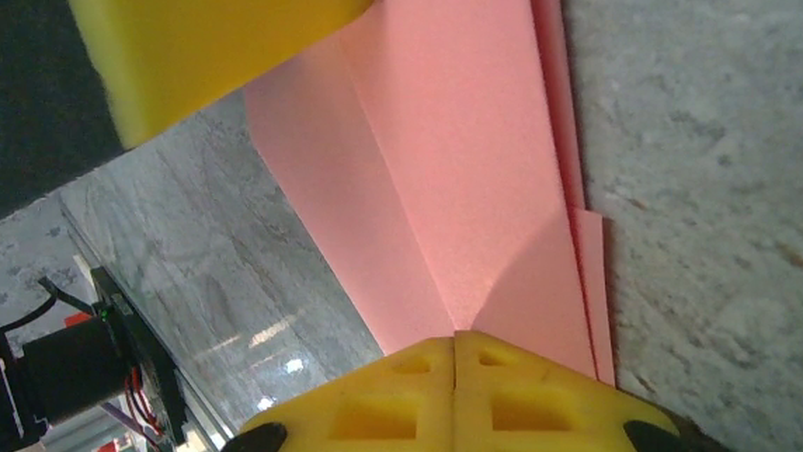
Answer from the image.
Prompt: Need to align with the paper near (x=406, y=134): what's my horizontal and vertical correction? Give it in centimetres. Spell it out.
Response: Left: one centimetre, up: four centimetres

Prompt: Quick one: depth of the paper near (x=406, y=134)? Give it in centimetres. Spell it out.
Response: Nine centimetres

